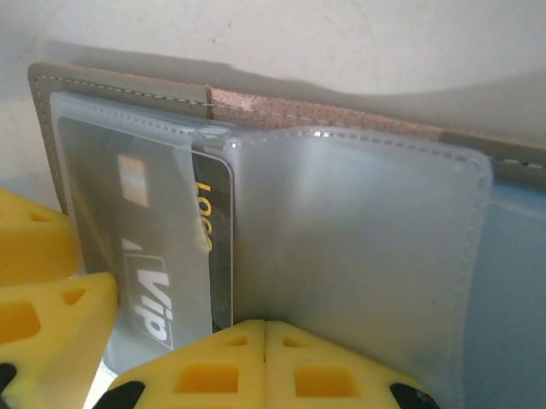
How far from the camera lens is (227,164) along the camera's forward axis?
74 mm

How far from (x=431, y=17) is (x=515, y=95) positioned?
0.018 meters

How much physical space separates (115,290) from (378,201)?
2.83 inches

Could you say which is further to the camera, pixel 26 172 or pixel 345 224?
pixel 26 172

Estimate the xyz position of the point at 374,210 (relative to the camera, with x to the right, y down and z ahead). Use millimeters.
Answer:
(17, 1, 67)

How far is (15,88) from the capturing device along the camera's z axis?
120 millimetres

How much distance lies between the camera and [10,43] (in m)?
0.114

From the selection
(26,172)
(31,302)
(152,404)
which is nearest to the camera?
(152,404)

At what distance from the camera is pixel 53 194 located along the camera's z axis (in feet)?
0.419

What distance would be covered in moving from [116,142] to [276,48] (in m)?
0.042

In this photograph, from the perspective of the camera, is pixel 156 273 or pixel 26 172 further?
pixel 26 172

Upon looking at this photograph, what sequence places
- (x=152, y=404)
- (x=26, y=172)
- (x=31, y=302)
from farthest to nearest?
(x=26, y=172)
(x=31, y=302)
(x=152, y=404)

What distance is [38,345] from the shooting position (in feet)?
0.239

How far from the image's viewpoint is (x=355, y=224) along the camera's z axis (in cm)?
6.9

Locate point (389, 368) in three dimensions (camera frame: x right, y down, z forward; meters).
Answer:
(0.022, 0.031, 0.073)

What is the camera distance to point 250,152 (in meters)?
0.072

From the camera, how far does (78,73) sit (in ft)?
0.316

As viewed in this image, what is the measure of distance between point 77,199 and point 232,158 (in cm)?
5.3

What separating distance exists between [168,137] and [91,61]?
4.1 cm

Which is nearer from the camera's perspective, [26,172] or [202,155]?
[202,155]

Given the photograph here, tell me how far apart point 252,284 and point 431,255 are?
0.123ft

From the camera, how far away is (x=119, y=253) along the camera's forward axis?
0.101 meters

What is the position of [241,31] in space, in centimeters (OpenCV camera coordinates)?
(-0.6, -3.5, 7.7)
